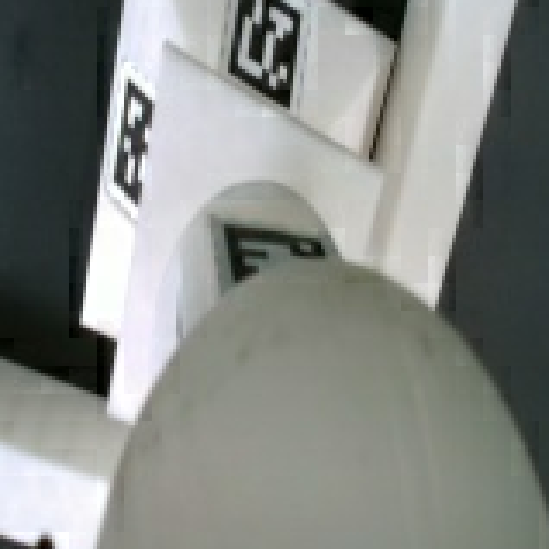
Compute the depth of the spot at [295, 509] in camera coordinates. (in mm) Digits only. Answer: 65
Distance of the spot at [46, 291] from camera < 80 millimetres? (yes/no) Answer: no
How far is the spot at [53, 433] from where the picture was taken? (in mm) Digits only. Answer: 185
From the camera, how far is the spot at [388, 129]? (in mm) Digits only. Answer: 187
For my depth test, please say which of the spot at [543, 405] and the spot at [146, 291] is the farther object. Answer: spot at [543, 405]
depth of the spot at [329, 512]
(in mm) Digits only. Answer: 65
